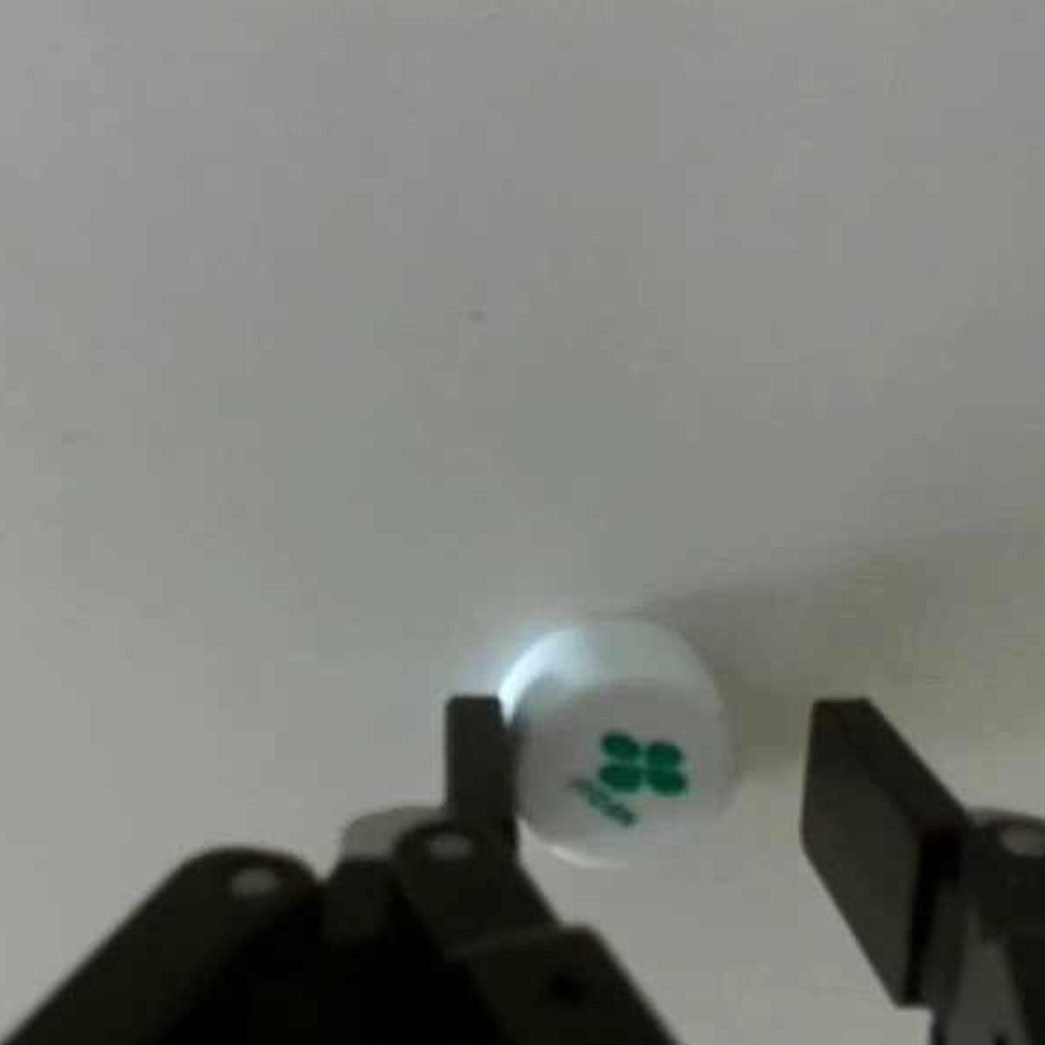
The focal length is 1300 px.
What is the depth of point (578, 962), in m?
0.100
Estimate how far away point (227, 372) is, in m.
0.155
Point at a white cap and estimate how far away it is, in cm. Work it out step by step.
Pixel: (608, 691)
Edge pixels: (600, 623), (639, 855)
Size in pixels = sqrt((639 - 600)^2 + (855 - 623)^2) = 235 px
True size: about 3.1 cm
Depth = focal length * true size / size in pixels = 1300 * 3.1 / 235 = 17.1 cm
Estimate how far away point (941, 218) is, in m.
0.152
